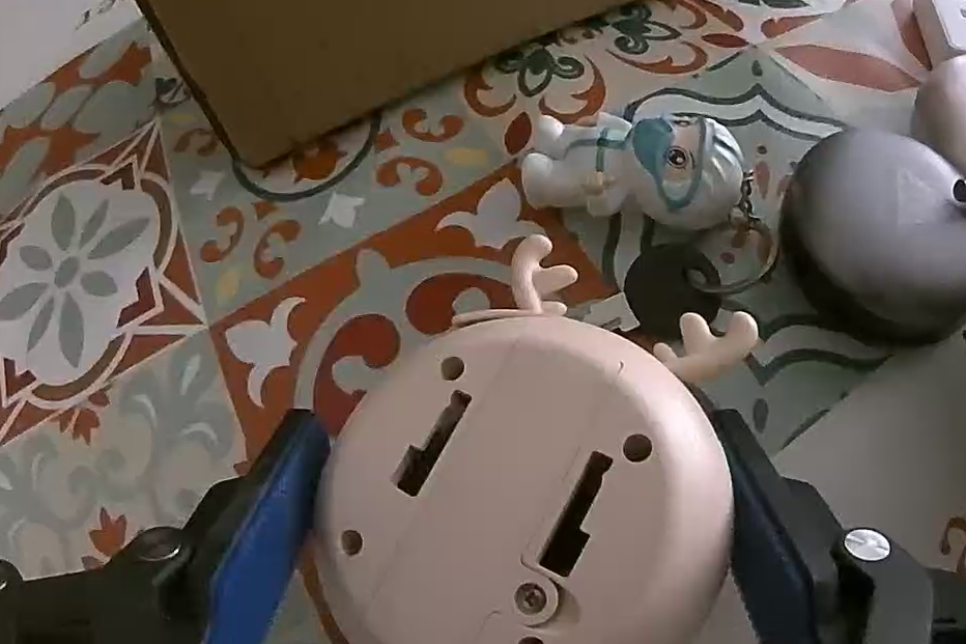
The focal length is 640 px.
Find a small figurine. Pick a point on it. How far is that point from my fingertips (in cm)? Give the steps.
Where the fingertips would meet: at (509, 422), depth ≈ 13.1 cm
Small figurine: at (676, 166), depth ≈ 13.7 cm
Forward = object depth - fingertip depth = 13.7 - 13.1 = 0.6 cm
Right of the fingertips ≈ 3.7 cm
Down from the fingertips ≈ -5.5 cm
Total distance = √(forward² + right² + down²) = √(0.6² + 3.7² + (-5.5)²) = 6.7 cm
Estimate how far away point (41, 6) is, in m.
0.298
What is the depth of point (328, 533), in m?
0.094
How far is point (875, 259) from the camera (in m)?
0.116
